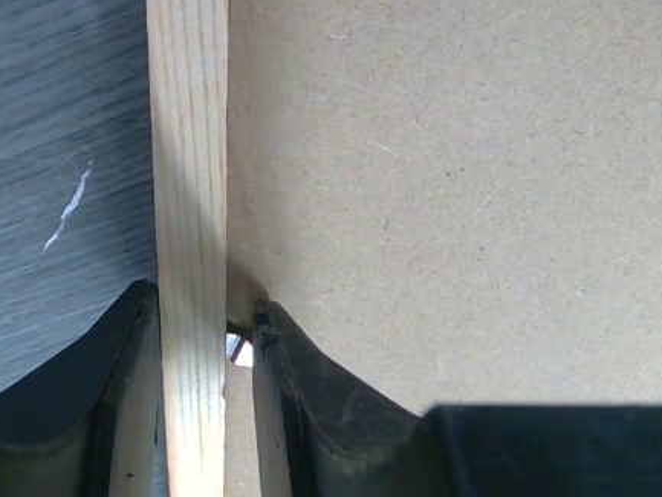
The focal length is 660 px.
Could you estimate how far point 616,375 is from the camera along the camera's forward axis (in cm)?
18.8

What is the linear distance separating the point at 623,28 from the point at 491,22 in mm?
26

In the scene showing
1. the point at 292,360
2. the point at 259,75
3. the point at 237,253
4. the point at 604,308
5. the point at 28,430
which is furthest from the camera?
the point at 604,308

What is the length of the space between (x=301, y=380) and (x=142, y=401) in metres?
0.03

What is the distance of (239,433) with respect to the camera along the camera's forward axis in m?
0.18

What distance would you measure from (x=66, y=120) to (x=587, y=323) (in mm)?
134

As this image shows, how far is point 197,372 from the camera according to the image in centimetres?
14.9

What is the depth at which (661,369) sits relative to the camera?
190 mm

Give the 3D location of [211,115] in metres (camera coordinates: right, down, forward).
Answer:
(-0.022, -0.025, 0.120)

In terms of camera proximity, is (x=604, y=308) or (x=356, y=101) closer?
(x=356, y=101)

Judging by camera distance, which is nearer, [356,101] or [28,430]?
[28,430]

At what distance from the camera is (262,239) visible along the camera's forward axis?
0.480 feet

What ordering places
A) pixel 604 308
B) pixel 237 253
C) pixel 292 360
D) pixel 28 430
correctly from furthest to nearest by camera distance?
pixel 604 308
pixel 237 253
pixel 292 360
pixel 28 430

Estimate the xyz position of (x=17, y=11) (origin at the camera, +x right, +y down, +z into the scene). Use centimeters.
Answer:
(-5.8, -4.4, 11.3)

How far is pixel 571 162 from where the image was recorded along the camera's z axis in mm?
151

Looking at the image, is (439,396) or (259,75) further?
(439,396)

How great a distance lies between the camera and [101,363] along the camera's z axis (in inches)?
3.79

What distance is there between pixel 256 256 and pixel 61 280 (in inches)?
1.79

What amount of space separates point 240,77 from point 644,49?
8.0 centimetres

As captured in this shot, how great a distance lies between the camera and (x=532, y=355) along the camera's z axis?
179mm

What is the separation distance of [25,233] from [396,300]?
87 mm

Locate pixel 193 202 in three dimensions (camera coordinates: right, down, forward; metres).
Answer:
(-0.027, -0.009, 0.127)

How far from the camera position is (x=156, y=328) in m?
0.13
